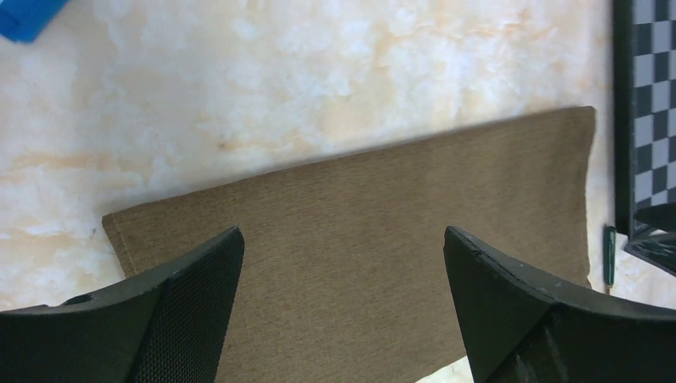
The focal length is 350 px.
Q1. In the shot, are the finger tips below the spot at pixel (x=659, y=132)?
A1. Yes

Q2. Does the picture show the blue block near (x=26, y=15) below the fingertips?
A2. No

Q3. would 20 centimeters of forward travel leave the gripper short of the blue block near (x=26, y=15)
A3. No

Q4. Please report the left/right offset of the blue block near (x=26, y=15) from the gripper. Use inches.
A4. Left: 6.7 inches

